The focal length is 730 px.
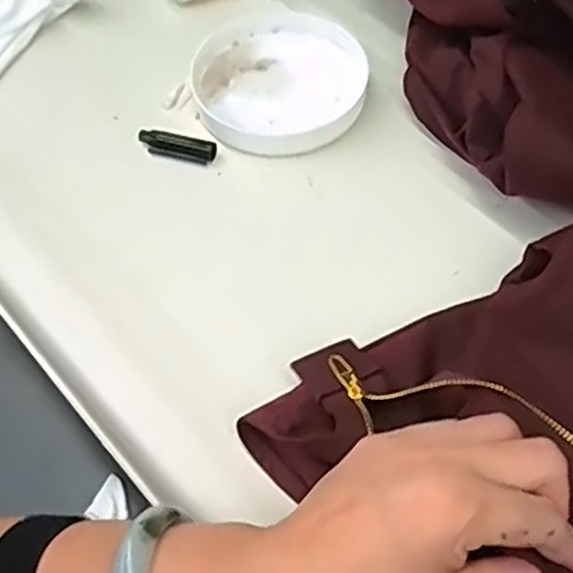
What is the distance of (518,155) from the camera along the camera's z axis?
0.375 meters

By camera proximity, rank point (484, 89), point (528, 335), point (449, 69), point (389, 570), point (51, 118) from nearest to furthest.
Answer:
point (389, 570)
point (528, 335)
point (484, 89)
point (449, 69)
point (51, 118)

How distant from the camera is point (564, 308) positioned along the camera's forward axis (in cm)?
34.3

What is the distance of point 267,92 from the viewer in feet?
1.598

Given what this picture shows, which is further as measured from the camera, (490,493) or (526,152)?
(526,152)

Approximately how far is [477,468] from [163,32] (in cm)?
40.6

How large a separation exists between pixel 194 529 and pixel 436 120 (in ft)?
0.931

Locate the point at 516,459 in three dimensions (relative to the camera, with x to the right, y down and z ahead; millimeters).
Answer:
(85, 64, 263)

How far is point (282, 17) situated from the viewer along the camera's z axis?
519 millimetres

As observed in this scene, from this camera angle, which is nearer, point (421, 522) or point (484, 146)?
point (421, 522)

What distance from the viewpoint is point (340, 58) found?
497 mm

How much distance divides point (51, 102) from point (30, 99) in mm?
15

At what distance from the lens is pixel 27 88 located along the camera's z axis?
0.521 m

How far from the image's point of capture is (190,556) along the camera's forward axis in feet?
0.884

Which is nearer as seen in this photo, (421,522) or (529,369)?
(421,522)

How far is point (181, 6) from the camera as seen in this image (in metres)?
0.537

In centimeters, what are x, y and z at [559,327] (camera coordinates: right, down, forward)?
(13.1, 2.0, 34.4)

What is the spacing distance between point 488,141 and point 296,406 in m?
0.187

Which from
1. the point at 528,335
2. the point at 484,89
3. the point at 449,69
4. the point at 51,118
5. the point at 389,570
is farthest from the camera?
the point at 51,118

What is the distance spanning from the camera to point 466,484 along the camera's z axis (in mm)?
248

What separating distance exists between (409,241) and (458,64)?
0.113 metres

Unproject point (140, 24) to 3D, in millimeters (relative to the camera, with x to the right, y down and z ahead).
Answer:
(-105, -189, 538)

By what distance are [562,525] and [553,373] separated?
0.106m
